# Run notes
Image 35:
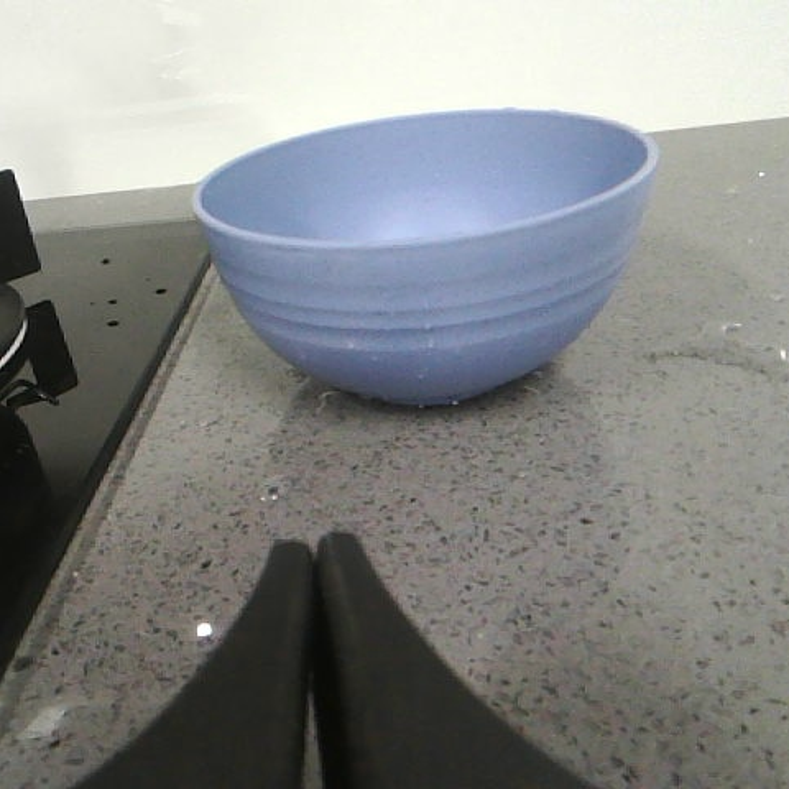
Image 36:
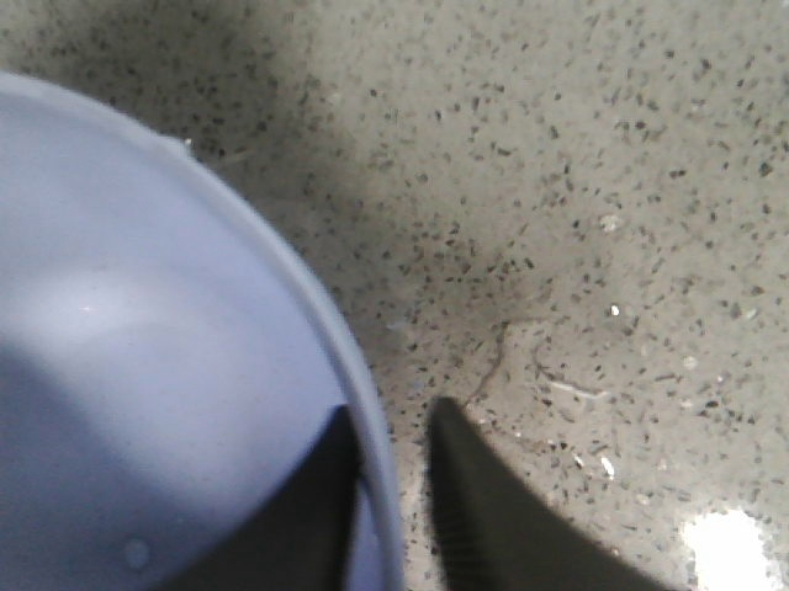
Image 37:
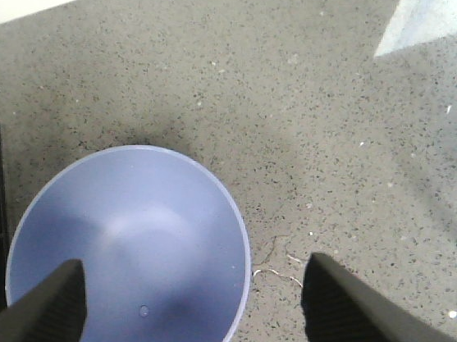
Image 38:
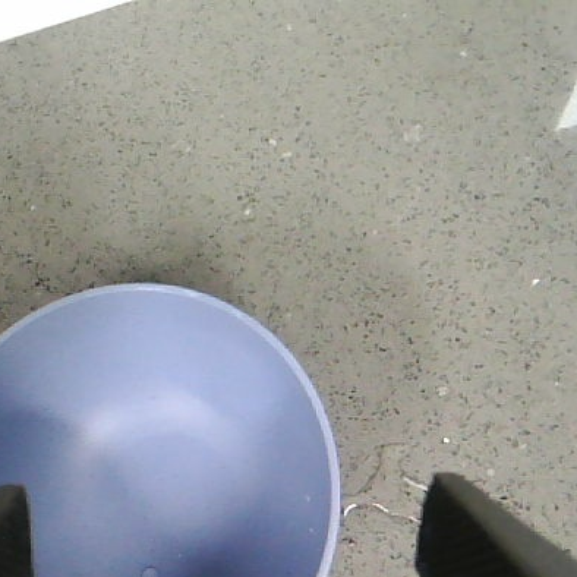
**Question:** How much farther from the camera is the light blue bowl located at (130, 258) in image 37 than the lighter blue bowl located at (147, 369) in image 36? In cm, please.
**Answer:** 15.2 cm

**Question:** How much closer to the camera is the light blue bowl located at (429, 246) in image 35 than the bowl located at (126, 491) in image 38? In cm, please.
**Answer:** 10.9 cm

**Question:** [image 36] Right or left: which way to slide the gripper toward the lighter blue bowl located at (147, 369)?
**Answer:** left

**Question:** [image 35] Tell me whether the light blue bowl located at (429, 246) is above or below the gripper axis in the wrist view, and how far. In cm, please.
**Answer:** up: 3.0 cm

